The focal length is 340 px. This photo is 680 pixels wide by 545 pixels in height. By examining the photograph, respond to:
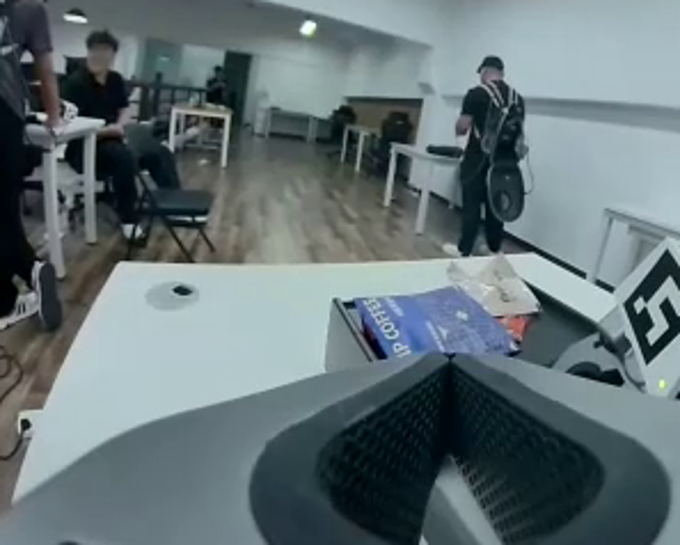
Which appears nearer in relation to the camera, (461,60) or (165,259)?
(165,259)

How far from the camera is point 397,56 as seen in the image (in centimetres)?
476.8

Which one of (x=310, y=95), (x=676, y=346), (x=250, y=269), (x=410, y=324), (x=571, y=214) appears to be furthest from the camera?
(x=310, y=95)

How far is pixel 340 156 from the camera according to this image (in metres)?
6.07

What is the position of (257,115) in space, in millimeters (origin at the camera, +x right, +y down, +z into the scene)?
(-1509, -2574, 5632)

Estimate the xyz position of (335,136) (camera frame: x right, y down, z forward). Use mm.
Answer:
(-157, -2369, 5879)

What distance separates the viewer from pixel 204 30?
15.043 feet

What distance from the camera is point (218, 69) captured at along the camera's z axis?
5.06 m

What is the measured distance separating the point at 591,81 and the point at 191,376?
2989mm

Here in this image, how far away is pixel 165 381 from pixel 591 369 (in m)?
0.36

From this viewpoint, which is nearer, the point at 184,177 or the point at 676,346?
the point at 676,346

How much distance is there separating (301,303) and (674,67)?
8.603 ft

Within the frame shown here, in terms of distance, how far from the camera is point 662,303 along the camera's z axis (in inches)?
5.51

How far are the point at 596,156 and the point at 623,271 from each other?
3.056 feet

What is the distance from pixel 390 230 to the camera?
121.64 inches

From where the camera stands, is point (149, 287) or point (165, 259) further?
point (165, 259)

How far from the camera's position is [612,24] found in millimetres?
1583

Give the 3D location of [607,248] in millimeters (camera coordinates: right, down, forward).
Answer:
(1956, -88, 2079)

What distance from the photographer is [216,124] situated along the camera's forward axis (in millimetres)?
5568

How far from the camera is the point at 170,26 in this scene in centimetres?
444.4

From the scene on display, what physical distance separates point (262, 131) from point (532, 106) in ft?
14.83

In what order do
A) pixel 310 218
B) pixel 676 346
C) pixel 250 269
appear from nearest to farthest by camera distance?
pixel 676 346 < pixel 250 269 < pixel 310 218

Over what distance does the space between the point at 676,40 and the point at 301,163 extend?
508.3cm
